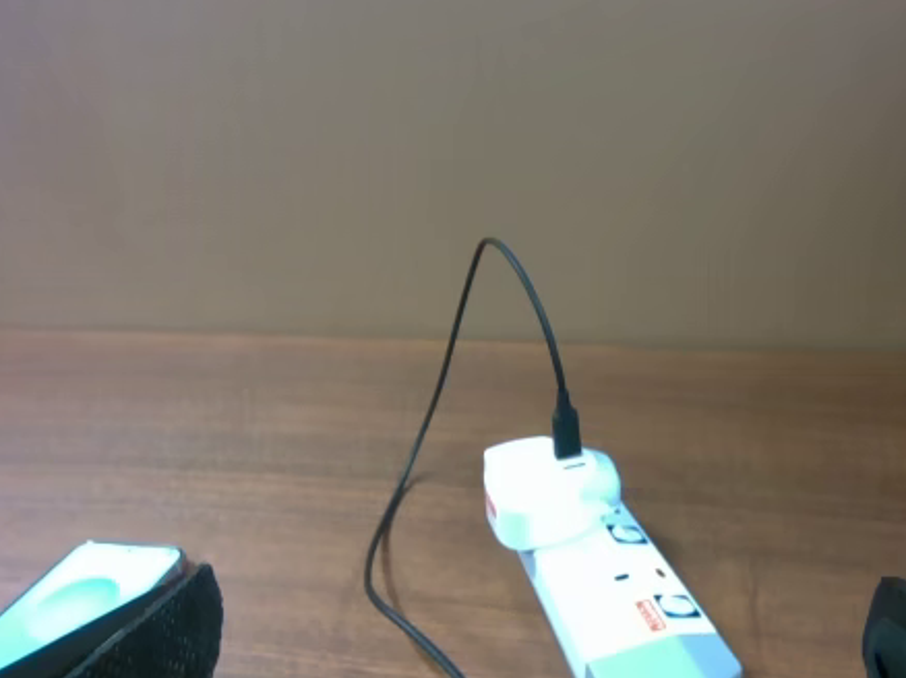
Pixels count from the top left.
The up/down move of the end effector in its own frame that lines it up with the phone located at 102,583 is 0.180 metres down.
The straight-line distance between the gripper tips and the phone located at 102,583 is 0.354 metres.
